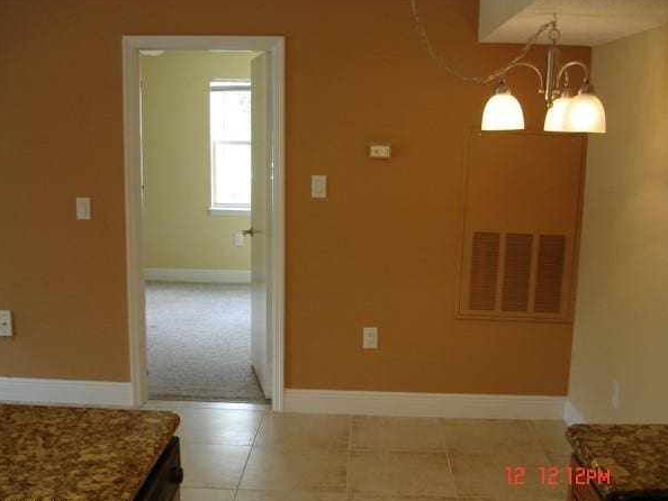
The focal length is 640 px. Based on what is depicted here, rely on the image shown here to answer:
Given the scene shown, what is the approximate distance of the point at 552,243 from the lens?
339cm

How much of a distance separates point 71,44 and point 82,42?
2.5 inches

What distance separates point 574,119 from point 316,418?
2.18 m

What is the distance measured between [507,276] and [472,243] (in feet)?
0.87

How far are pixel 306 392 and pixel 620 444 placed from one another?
2.28 metres

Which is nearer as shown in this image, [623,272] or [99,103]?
[623,272]

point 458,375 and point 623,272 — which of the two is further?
point 458,375

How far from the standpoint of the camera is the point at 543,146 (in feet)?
10.9

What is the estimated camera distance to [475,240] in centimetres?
340

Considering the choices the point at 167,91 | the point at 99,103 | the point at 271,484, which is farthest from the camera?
the point at 167,91

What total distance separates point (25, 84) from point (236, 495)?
93.7 inches

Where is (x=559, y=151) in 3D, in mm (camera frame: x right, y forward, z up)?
(1162, 3315, 512)

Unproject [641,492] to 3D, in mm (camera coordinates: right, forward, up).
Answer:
(632, 1315, -498)

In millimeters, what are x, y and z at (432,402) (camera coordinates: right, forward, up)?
(544, 3550, -843)

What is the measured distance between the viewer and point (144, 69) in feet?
21.7

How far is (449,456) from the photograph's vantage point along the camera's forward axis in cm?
312

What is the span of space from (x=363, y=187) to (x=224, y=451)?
4.95 ft

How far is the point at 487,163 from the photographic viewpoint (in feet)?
11.0

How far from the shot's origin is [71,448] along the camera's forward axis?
135cm

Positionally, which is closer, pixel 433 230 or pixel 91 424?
pixel 91 424

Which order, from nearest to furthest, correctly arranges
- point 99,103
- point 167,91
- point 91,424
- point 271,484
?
1. point 91,424
2. point 271,484
3. point 99,103
4. point 167,91

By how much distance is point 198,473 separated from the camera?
9.61 ft

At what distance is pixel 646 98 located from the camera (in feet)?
8.81
